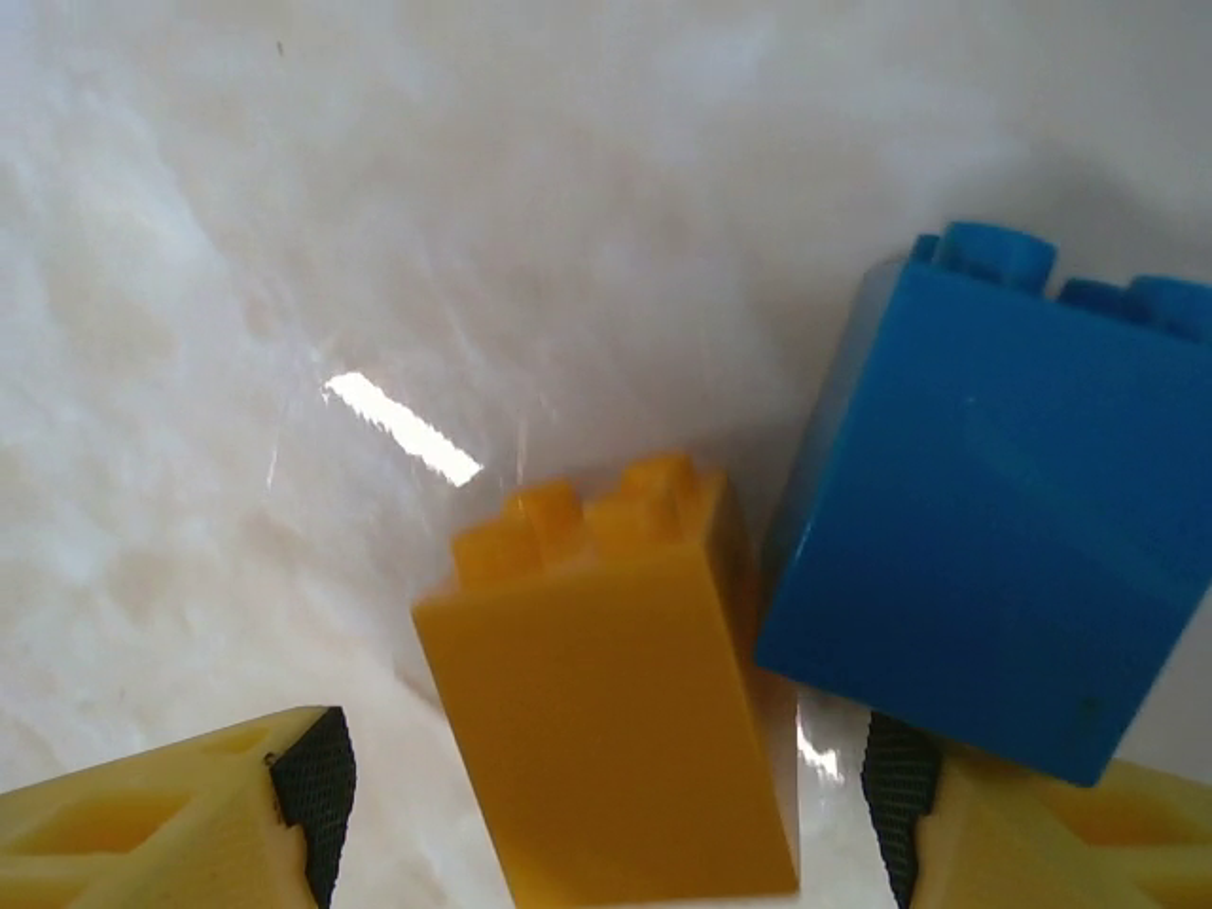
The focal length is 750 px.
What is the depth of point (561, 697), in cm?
7.5
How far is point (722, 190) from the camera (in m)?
0.090
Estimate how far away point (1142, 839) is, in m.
0.066
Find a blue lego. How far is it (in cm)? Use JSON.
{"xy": [987, 559], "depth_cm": 6.2}
